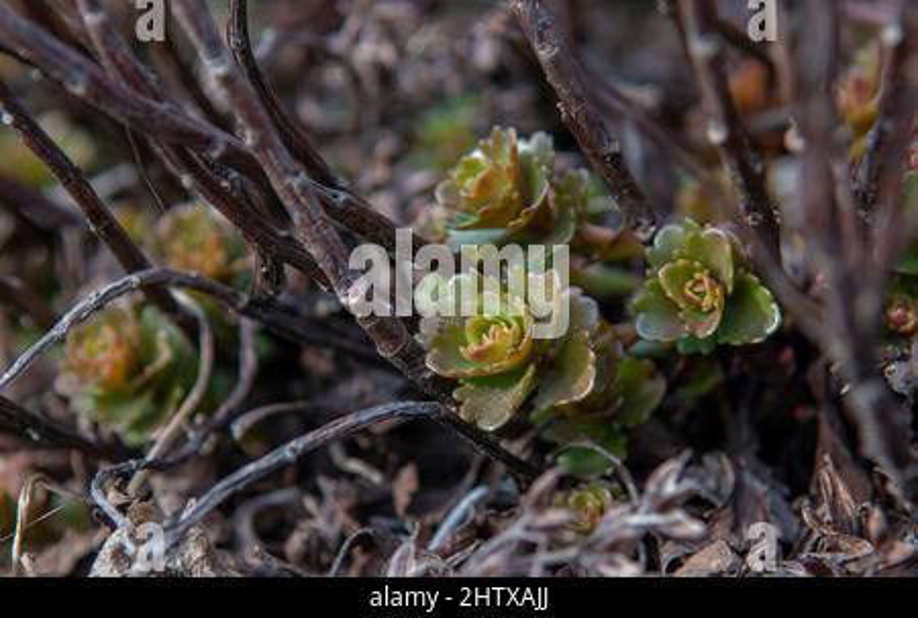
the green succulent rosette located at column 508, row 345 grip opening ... 2.0 cm
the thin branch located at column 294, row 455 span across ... 0.2 cm
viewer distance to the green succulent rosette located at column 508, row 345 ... 18.7 cm
